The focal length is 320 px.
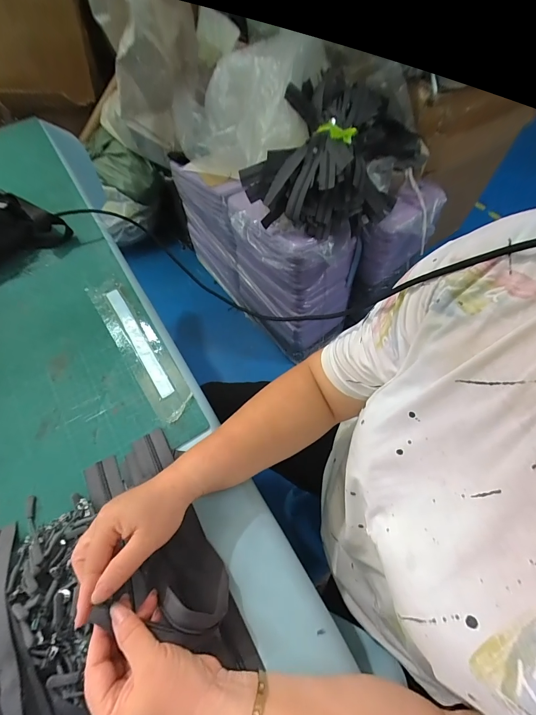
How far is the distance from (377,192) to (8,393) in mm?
942

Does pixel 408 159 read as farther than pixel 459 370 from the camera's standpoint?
Yes

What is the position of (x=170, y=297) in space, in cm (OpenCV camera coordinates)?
(-39.8, -24.6, 132.2)

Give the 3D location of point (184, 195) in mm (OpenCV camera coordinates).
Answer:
(-320, -621, 1243)

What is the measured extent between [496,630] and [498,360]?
16.6 cm

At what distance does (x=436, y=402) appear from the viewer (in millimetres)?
246

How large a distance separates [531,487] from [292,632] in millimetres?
265

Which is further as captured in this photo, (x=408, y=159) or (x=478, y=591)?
(x=408, y=159)

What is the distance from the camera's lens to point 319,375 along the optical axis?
0.40 meters

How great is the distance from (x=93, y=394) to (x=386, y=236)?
87.7 centimetres

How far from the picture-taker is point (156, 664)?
0.795ft

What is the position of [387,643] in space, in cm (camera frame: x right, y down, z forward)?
(15.2, 36.5, 41.4)

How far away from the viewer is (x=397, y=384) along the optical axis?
0.28 metres

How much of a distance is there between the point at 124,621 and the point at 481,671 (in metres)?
0.26

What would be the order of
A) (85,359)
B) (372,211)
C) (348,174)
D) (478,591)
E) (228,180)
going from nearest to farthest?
(478,591)
(85,359)
(348,174)
(372,211)
(228,180)

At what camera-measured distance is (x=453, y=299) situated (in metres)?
0.25

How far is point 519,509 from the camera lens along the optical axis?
20.3 cm

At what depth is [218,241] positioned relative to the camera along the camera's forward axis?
123.0cm

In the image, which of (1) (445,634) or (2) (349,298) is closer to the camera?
(1) (445,634)

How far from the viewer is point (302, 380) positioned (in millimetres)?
398

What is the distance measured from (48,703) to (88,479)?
192 millimetres

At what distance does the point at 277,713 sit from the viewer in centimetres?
24.7

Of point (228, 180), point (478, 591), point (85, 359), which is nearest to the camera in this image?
point (478, 591)
